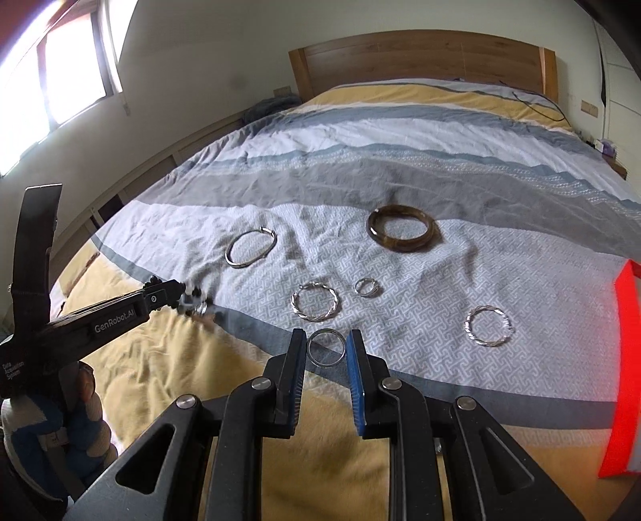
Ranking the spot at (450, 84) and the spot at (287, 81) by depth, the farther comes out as the spot at (287, 81).
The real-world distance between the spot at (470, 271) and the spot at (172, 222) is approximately twenty inches.
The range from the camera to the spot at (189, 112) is forty-eight inches.
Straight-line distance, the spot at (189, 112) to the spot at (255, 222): sixty-two inches.
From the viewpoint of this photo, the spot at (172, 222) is seventeen inches away.
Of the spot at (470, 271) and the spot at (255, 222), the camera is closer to the spot at (470, 271).
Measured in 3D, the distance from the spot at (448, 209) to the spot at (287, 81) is seventy-six inches.
